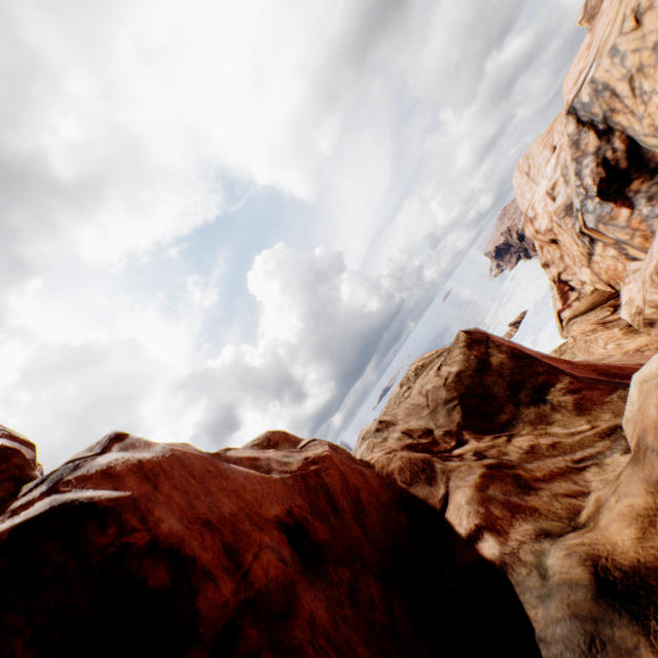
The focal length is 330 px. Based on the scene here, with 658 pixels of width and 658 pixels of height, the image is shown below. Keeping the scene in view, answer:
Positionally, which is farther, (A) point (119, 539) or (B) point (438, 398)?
(B) point (438, 398)

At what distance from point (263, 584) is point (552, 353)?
131 feet

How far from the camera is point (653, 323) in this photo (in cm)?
1912

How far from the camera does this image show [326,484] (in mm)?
6715

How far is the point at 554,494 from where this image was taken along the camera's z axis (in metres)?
5.85

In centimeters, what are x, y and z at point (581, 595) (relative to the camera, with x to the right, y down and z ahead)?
(268, 284, 350)

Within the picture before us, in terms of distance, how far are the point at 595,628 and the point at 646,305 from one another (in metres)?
22.2

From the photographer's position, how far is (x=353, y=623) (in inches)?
187

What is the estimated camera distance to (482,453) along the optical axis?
27.7 feet

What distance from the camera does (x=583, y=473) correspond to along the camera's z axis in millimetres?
6336

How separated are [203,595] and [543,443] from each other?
312 inches

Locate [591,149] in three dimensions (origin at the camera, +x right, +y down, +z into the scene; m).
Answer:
(16.47, -11.25, 20.62)

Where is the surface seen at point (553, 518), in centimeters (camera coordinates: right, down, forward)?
(363, 307, 532)

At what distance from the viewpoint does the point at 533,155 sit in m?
54.9

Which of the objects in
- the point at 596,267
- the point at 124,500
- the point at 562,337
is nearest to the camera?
the point at 124,500

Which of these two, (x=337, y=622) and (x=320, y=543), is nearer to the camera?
(x=337, y=622)

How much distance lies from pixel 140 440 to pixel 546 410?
977 centimetres

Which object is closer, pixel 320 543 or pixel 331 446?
pixel 320 543

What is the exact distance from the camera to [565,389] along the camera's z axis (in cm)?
893

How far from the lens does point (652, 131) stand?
56.0 ft

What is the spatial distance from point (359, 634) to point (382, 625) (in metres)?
0.47

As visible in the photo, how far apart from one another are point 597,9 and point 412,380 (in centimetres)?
4397

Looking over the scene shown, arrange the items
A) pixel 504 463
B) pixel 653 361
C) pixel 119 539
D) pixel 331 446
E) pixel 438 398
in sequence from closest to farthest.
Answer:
pixel 119 539 → pixel 653 361 → pixel 504 463 → pixel 331 446 → pixel 438 398
